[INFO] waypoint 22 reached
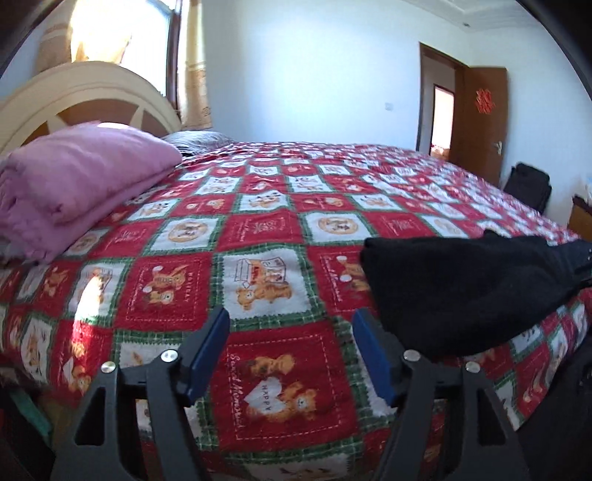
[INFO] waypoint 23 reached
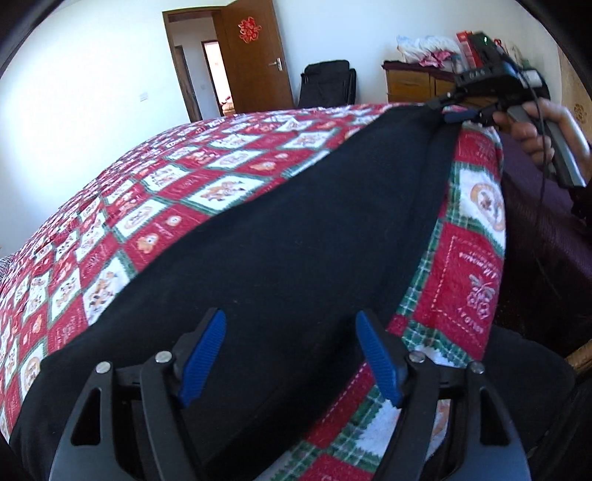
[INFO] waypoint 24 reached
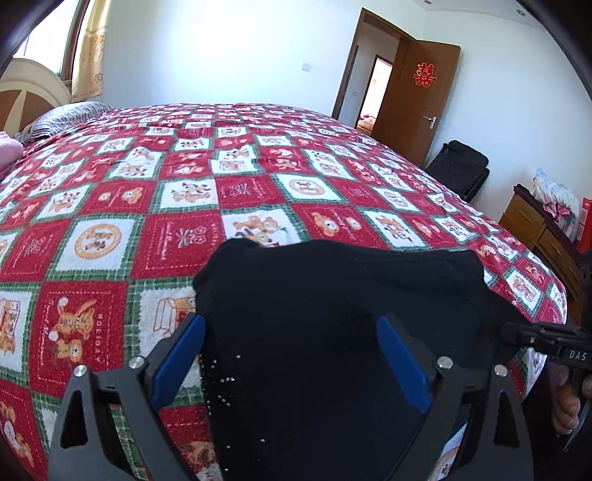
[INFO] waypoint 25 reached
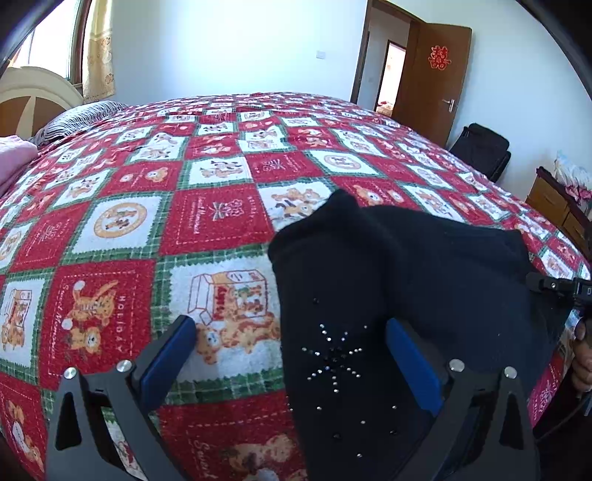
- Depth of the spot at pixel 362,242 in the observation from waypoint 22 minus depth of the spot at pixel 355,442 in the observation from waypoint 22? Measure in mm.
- Approx. 145 millimeters
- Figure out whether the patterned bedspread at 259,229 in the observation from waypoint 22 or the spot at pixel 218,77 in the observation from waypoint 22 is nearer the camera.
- The patterned bedspread at 259,229 in the observation from waypoint 22
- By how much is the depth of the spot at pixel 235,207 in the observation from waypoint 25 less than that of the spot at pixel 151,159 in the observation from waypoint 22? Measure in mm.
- 252 millimeters
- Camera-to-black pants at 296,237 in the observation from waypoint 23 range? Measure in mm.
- Approx. 168 millimeters
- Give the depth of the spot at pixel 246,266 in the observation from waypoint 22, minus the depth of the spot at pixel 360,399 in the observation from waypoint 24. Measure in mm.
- 114 millimeters
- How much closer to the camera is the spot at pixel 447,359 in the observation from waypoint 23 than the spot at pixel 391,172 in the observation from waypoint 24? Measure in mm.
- 441 millimeters
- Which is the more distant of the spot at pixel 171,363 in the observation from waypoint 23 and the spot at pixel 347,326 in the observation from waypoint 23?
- The spot at pixel 347,326 in the observation from waypoint 23
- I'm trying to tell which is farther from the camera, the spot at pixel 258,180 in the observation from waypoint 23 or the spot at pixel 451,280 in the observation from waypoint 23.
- The spot at pixel 258,180 in the observation from waypoint 23
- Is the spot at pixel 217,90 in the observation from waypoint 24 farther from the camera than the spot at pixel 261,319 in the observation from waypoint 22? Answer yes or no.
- Yes
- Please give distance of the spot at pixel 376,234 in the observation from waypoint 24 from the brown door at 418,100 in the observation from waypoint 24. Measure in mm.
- Approx. 2715 millimeters
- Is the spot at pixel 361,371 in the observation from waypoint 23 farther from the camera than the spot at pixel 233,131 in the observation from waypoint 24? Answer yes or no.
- No
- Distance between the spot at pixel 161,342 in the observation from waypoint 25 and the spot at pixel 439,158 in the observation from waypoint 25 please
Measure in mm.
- Approx. 688 millimeters
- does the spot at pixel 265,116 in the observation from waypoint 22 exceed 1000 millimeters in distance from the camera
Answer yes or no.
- Yes
